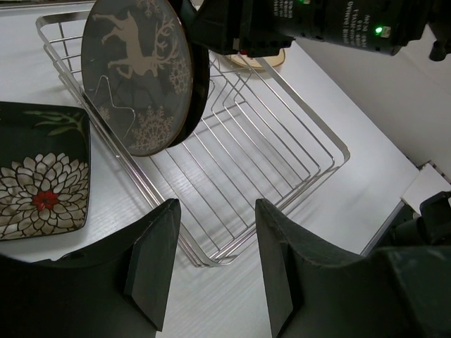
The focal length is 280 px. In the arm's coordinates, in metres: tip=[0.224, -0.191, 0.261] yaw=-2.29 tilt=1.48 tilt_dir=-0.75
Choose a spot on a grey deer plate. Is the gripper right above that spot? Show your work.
Grey deer plate: pixel (137, 66)
Going straight down, the gripper lands at: (156, 288)
Error right in the picture ≈ -0.076 m
Error up in the picture ≈ 0.235 m
Picture right, in the arm's axes = (cos(yaw), sin(yaw)) = (cos(-2.29), sin(-2.29)) = (-0.659, -0.752)
Picture up, in the arm's axes = (-sin(yaw), cos(yaw)) = (0.752, -0.659)
Move = error right · picture right + error up · picture up = -0.076 · (-0.659, -0.752) + 0.235 · (0.752, -0.659) = (0.227, -0.098) m
Target = tip + move = (0.224, -0.191) + (0.227, -0.098) = (0.451, -0.289) m
Distance to move = √(0.227² + (-0.098)²) = 0.247 m
Lined up (within 0.02 m)? 0.247 ≥ 0.02, so no
